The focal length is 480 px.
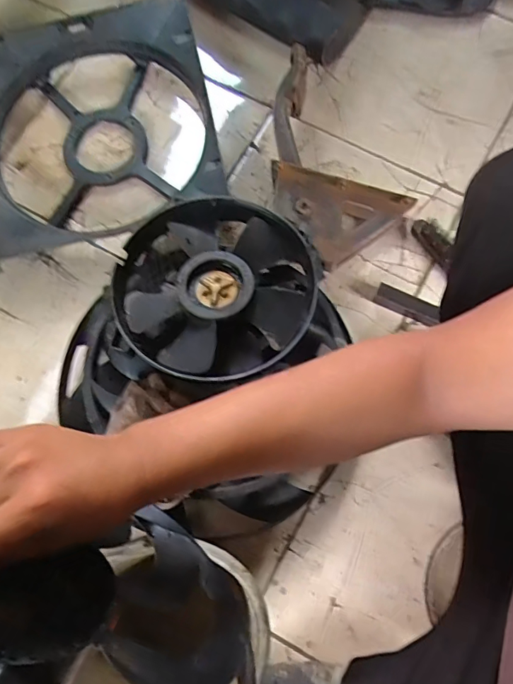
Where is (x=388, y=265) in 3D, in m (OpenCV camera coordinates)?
(0.230, -0.132, 0.825)

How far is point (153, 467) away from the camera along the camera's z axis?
0.35 m

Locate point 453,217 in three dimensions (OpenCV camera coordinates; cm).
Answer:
(34.3, -21.3, 81.9)

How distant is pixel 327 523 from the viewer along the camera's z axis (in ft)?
2.36

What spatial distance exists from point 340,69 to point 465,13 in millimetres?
229

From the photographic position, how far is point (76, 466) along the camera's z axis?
33.1 cm

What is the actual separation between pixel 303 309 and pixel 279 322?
4.5 centimetres

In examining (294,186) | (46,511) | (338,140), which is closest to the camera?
(46,511)

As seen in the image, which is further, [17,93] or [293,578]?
[17,93]

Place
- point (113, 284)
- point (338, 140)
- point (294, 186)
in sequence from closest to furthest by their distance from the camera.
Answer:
1. point (113, 284)
2. point (294, 186)
3. point (338, 140)

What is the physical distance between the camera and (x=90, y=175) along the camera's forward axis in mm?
889

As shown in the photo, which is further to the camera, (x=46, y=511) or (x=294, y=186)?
(x=294, y=186)

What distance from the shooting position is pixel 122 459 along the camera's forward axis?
35.4 centimetres

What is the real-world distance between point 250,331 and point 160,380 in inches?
5.93

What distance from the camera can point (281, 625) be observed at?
69.3 cm

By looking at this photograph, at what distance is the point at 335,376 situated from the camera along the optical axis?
0.39 m

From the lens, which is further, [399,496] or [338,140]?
[338,140]

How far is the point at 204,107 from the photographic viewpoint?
91.2 centimetres

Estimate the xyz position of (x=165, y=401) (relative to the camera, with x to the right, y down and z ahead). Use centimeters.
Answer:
(-12.8, 8.6, 67.9)

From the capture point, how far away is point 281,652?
68.0 cm

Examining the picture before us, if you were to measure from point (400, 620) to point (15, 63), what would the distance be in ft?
3.71

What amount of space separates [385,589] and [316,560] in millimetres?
110

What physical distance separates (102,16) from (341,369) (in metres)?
0.85
